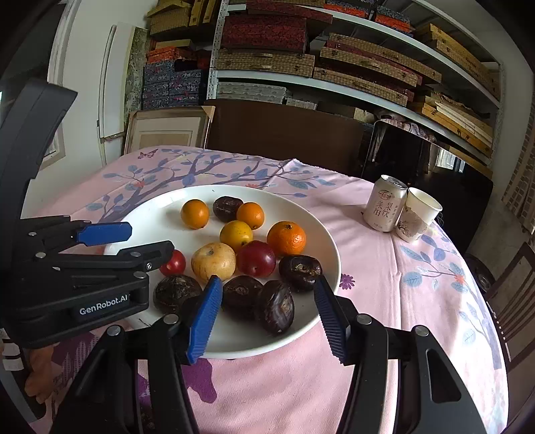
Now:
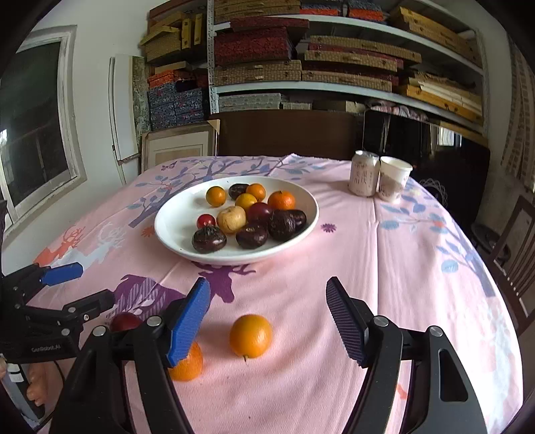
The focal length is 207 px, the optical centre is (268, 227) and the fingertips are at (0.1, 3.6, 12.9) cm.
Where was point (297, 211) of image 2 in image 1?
[310, 259]
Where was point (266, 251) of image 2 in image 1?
[264, 348]
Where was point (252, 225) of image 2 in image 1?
[246, 282]
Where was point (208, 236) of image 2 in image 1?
[177, 299]
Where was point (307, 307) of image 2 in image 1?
[317, 411]
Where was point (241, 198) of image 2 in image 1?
[231, 228]
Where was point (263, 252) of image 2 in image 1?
[260, 349]
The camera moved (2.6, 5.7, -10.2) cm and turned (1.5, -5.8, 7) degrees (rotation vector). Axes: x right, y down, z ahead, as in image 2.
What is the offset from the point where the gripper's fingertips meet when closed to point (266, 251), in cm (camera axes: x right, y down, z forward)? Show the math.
In image 1: (264, 348)
Lens distortion: too large to triangulate
Depth by eye ≈ 22.1 cm
Right of the camera = (x - centre x) * depth / focal length = (266 - 268) * 22.1 / 207 = -0.2 cm
Down from the camera = (y - centre y) * depth / focal length = (251 - 227) * 22.1 / 207 = 2.6 cm
From the fingertips = (right, down, depth) - fingertips = (-0.2, 2.6, 22.1) - (0.1, 3.6, 12.9) = (-0.3, -1.0, 9.2) cm
Between the fingers? no
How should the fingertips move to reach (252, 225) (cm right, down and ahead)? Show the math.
In image 1: (246, 282)
Lens distortion: small
Without the rotation = (246, 282) rotated by (-1.5, 5.8, -7) degrees = (274, 289)
Shift in y = 289 - 225 = 64 px
Pixels from centre = 289 - 227 = 62 px
Depth = (focal length * move down - pixels from centre * move ahead) / shift = (207 * 5.7 - 62 * (-10.2)) / 64 = (1179.9 - (-632.4)) / 64 = 1812.3 / 64 = 28.3 cm
Right of the camera = (x - centre x) * depth / focal length = (252 - 268) * 28.3 / 207 = -2.2 cm
Down from the camera = (y - centre y) * depth / focal length = (225 - 227) * 28.3 / 207 = -0.3 cm
From the fingertips = (right, down, depth) - fingertips = (-2.2, -0.3, 28.3) - (0.1, 3.6, 12.9) = (-2.3, -3.9, 15.4) cm
Between the fingers? no
